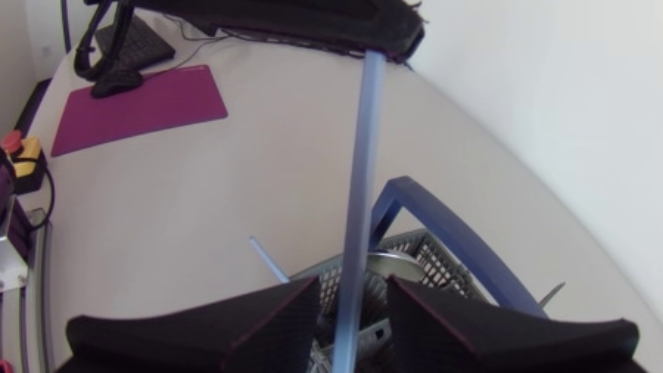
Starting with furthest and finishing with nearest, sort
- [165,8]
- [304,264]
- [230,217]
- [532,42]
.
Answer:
[532,42] → [230,217] → [304,264] → [165,8]

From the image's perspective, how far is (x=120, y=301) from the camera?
0.306 metres

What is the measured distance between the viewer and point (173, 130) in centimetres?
53.3

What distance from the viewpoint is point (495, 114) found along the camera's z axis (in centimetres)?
71.8

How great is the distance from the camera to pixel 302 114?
2.084ft

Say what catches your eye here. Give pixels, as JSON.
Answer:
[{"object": "thin blue utensil", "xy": [364, 182]}]

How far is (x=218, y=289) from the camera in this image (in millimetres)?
347

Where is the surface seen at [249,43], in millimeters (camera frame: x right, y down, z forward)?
(-237, -406, 875)

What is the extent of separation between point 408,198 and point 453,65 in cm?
73.0

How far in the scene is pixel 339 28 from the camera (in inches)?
3.05

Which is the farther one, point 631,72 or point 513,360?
point 631,72

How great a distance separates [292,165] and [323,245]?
0.506 feet

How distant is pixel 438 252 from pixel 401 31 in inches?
9.91

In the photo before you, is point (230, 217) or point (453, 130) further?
point (453, 130)

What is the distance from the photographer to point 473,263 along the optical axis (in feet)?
0.529

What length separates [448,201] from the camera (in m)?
0.525

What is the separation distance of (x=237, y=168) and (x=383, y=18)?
0.446 meters

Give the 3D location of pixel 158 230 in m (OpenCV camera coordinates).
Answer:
(-0.222, 0.055, 0.385)
